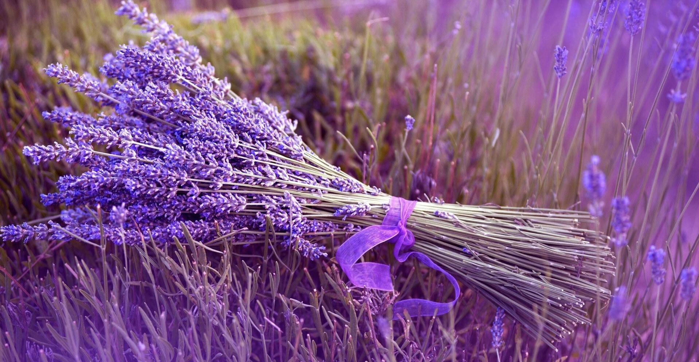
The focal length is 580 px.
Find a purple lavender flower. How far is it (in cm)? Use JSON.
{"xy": [594, 186], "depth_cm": 40.1}
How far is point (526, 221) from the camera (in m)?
0.590
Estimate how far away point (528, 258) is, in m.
0.559
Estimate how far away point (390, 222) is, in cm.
56.4
